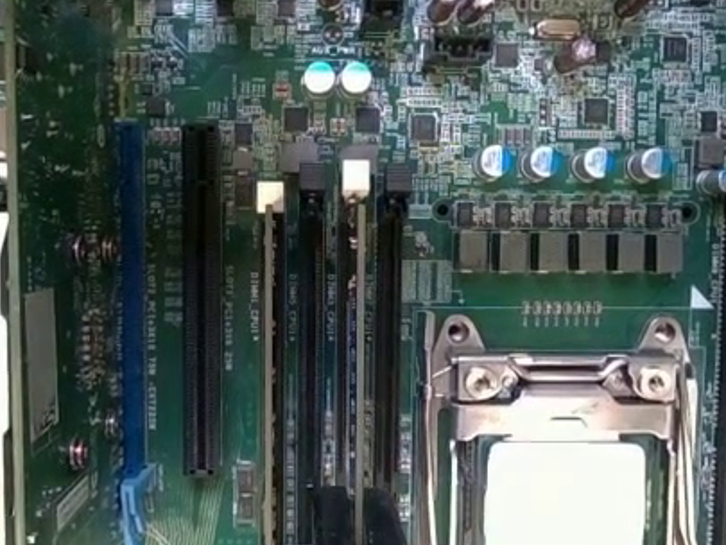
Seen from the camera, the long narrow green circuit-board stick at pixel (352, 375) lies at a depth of 18.4 cm.
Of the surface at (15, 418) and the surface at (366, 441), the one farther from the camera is the surface at (366, 441).
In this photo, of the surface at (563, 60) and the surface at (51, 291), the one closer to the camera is the surface at (51, 291).
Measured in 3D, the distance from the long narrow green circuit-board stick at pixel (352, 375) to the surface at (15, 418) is 9.1 cm.
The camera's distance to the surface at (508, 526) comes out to 18.8 cm.
